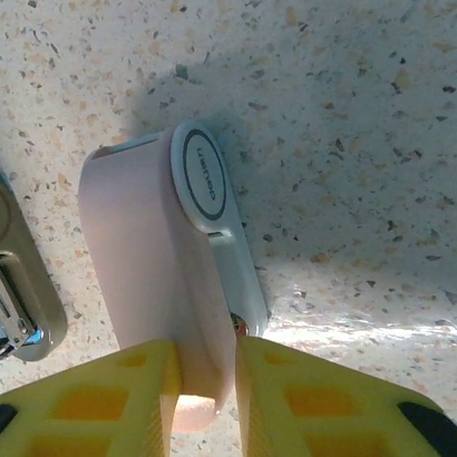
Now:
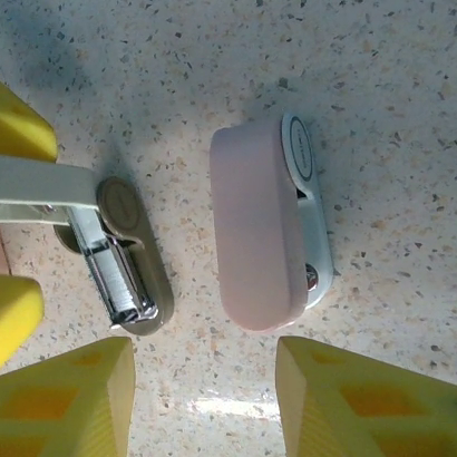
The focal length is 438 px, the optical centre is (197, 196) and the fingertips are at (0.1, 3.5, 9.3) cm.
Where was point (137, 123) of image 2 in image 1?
[0, 129]
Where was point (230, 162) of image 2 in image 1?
[105, 203]
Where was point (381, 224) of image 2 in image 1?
[324, 258]
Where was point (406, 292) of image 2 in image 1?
[358, 339]
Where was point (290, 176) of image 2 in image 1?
[189, 220]
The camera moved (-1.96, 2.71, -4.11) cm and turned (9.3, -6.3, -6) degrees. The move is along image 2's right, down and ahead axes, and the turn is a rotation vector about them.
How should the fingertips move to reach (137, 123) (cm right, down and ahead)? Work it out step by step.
Same point in image 1: (0, 129)
Lens distortion: small
With the camera's turn undone = (0, 129) rotated by (-9.3, 6.3, 6) degrees = (62, 185)
Disparity in x = 62 - 137 = -75 px
Pixels from centre = 62 - 197 = -135 px
Depth = (focal length × move right - pixels from centre × move ahead) / disparity = (438 × (-1.96) - (-135) × (-4.11)) / (-75) = (-858.48 - 554.85) / (-75) = -1413.33 / (-75) = 18.8 cm
Right of the camera = (x - centre x) × depth / focal length = (137 - 197) × 18.8 / 438 = -2.6 cm
Down from the camera = (y - centre y) × depth / focal length = (123 - 196) × 18.8 / 438 = -3.1 cm
From the fingertips = (right, down, depth) - fingertips = (-2.6, -3.1, 18.8) - (0.1, 3.5, 9.3) = (-2.7, -6.6, 9.5) cm
Would closing now pinch that exact spot? no
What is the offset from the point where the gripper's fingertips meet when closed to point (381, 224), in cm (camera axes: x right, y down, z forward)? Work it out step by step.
Same point in image 1: (324, 258)
Lens distortion: small
With the camera's turn undone = (324, 258) rotated by (-9.3, 6.3, 6) degrees = (373, 354)
Disparity in y = 354 - 224 = 130 px
Pixels from centre = 354 - 196 = 158 px
Depth = (focal length × move down - pixels from centre × move ahead) / disparity = (438 × 2.71 - 158 × (-4.11)) / 130 = (1186.98 - (-649.38)) / 130 = 1836.36 / 130 = 14.1 cm
Right of the camera = (x - centre x) × depth / focal length = (381 - 197) × 14.1 / 438 = 5.9 cm
Down from the camera = (y - centre y) × depth / focal length = (224 - 196) × 14.1 / 438 = 0.9 cm
From the fingertips = (right, down, depth) - fingertips = (5.9, 0.9, 14.1) - (0.1, 3.5, 9.3) = (5.8, -2.6, 4.8) cm
Would closing now pinch that exact spot? no
